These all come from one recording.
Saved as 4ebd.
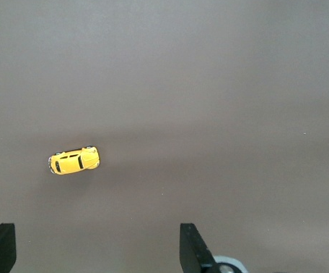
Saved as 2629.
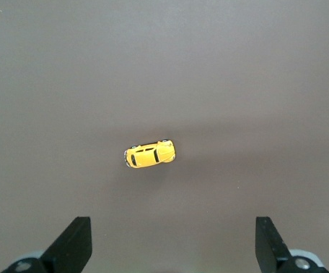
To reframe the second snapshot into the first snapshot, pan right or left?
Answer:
Right.
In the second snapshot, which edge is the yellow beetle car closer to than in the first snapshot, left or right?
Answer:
Right.
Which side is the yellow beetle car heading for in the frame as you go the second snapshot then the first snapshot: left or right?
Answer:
Left.
